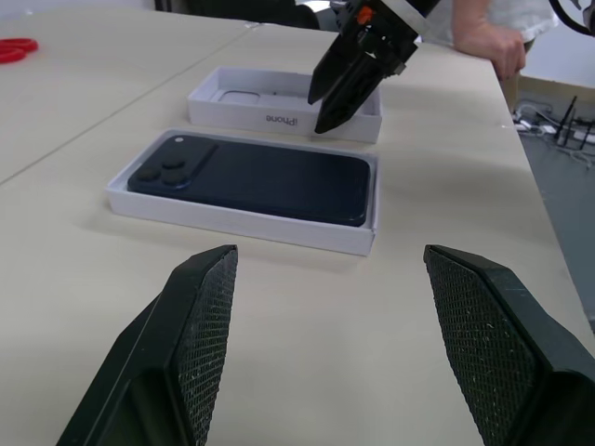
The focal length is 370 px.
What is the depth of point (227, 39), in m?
0.602
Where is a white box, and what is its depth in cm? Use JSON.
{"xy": [244, 219], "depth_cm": 22.4}
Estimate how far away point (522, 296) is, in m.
0.069
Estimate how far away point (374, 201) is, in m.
0.244
